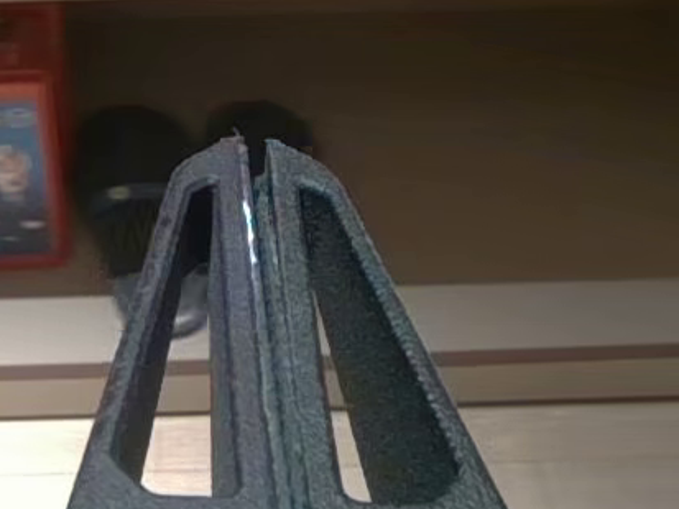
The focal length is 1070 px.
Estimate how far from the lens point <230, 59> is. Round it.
I'd say 115 cm.
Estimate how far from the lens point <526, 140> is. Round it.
I'd say 110 cm.
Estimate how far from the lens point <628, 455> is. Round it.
I'd say 94 cm.
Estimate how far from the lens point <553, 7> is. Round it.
I'd say 126 cm.
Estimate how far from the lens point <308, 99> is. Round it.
I'd say 112 cm.
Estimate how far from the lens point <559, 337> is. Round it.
I'd say 92 cm.
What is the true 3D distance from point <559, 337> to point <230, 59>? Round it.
approx 47 cm
